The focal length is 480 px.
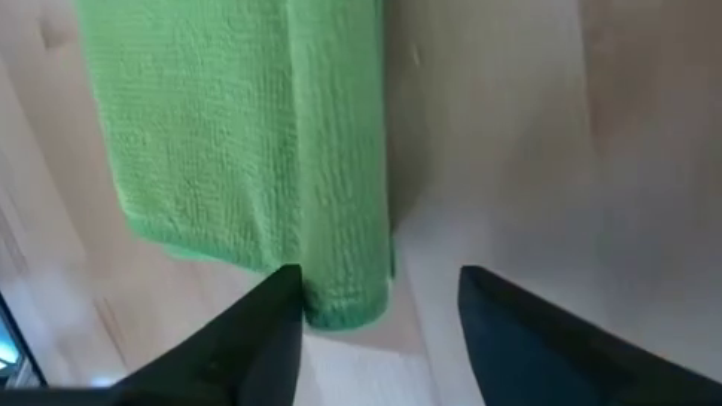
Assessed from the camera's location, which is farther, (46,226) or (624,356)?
(46,226)

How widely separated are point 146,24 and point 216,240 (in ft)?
0.210

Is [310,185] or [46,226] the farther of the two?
[46,226]

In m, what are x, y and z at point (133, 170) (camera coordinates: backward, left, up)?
(-0.152, 0.074, 0.011)

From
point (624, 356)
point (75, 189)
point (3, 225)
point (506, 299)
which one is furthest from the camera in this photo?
point (3, 225)

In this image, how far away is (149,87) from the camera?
5.48 inches

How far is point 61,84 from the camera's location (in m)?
0.180

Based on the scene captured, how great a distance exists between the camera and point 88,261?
223mm

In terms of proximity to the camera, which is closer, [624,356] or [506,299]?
[624,356]

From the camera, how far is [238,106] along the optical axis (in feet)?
0.404

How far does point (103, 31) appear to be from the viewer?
0.469 ft

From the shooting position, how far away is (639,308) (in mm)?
98

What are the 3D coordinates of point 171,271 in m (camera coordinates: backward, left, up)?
(-0.186, 0.075, -0.027)

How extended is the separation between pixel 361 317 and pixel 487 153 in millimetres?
43

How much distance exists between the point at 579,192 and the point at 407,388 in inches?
3.01

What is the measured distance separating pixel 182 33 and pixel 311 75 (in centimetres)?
5.5

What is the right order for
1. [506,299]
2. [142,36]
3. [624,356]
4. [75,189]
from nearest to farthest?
[624,356] < [506,299] < [142,36] < [75,189]

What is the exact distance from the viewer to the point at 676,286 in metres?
0.093

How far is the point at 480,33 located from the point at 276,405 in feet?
0.255

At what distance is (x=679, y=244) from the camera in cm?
9.0

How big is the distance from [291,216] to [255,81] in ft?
0.113

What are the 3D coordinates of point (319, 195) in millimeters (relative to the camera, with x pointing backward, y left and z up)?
(-96, 9, 1)

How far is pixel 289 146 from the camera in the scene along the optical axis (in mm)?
117
